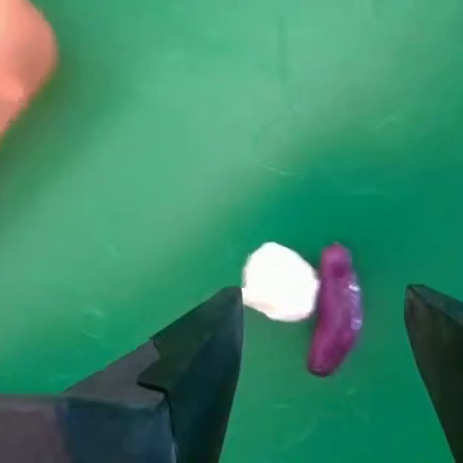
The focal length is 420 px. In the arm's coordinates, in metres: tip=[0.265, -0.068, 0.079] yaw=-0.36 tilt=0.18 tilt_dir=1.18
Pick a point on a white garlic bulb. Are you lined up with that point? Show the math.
White garlic bulb: pixel (281, 282)
Going straight down, the gripper lands at: (305, 245)
Error right in the picture ≈ -0.011 m
Error up in the picture ≈ -0.010 m
Picture right, in the arm's axes = (cos(yaw), sin(yaw)) = (cos(-0.36), sin(-0.36)) = (0.936, -0.352)
Picture up, in the arm's axes = (-sin(yaw), cos(yaw)) = (0.352, 0.936)
Move = error right × picture right + error up × picture up = -0.011 × (0.936, -0.352) + (-0.010) × (0.352, 0.936) = (-0.014, -0.005) m
New position = tip + move = (0.265, -0.068) + (-0.014, -0.005) = (0.251, -0.073) m
Length of the move = √((-0.014)² + (-0.005)²) = 0.015 m
Lined up (within 0.02 m)? 0.015 < 0.02, so yes
